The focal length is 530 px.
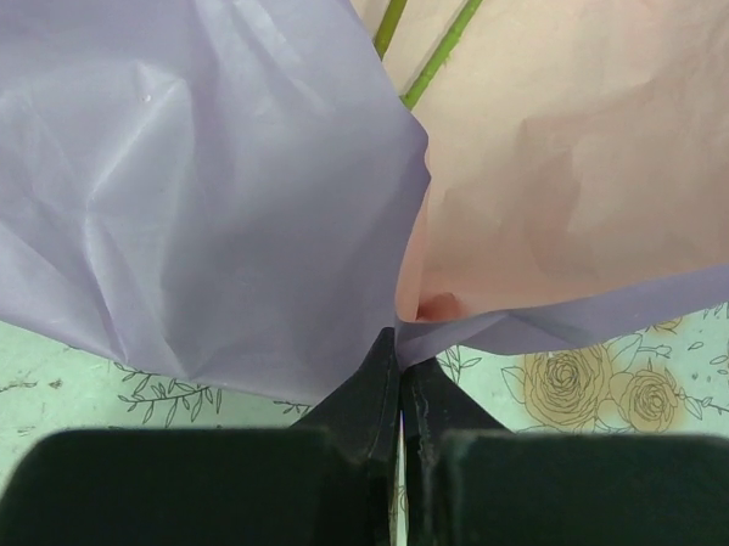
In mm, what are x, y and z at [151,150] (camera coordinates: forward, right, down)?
(176, -68, -40)

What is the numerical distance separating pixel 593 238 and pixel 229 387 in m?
0.15

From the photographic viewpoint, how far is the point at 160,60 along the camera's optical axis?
0.18 m

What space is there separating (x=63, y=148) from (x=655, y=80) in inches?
8.93

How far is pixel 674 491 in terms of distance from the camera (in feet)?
0.10

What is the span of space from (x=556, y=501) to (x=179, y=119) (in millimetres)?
177

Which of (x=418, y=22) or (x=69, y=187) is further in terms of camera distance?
(x=418, y=22)

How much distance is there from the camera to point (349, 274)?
18.5 centimetres

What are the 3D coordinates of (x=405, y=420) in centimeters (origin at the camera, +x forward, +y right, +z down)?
(8.6, 0.7, 2.4)

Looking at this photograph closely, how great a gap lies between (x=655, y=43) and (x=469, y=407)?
0.681 ft

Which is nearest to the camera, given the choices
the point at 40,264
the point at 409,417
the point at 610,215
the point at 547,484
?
the point at 547,484

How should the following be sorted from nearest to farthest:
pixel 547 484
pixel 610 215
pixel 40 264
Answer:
pixel 547 484 → pixel 40 264 → pixel 610 215

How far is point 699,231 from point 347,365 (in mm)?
149

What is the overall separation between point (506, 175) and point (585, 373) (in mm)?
86

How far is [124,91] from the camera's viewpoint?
17.8 cm

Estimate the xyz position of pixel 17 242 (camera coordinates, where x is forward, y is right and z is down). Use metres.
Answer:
(0.166, -0.104, -0.009)

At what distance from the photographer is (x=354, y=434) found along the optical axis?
7.6 centimetres

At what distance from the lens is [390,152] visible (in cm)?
19.0

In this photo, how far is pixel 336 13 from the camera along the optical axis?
19.0cm

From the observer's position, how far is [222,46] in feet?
0.60

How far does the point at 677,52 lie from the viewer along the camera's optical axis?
0.22 metres

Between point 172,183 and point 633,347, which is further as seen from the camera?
point 633,347

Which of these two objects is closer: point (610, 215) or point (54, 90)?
point (54, 90)
